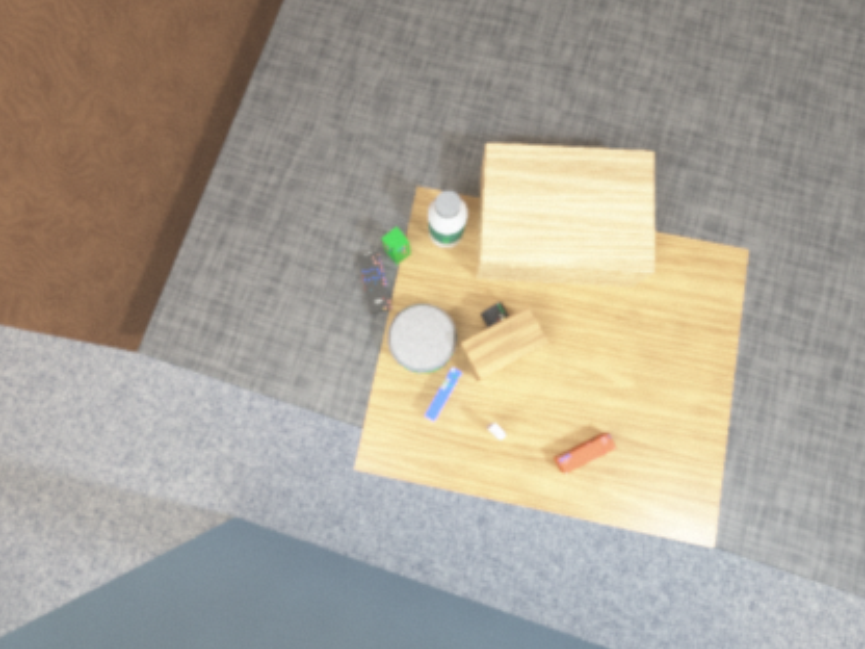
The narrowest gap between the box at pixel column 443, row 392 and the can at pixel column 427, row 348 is 1 cm.
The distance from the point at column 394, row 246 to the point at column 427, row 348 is 13 cm.
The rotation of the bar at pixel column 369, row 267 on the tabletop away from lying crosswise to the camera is 77°.
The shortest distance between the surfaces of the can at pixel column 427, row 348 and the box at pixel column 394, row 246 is 6 cm.
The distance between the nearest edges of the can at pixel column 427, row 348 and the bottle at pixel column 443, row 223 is 8 cm.
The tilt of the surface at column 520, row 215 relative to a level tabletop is 0°.
